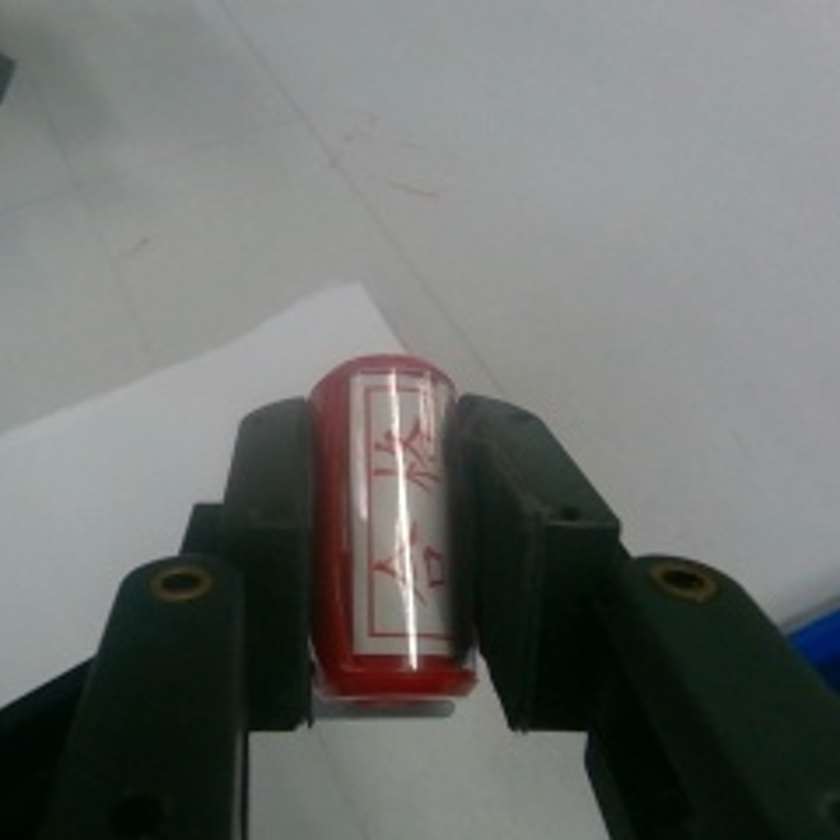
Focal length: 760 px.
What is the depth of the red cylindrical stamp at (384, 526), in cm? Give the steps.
Actual size ≈ 4.1 cm
Opposite edges: (373, 357), (397, 700)
Size in the image = √((397 - 373)² + (700 - 357)²) = 344 px
Depth = focal length · actual size / size in the image = 760 · 4.1 / 344 = 9.1 cm
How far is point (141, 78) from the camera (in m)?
0.317
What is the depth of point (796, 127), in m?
0.292
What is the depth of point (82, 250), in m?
0.267
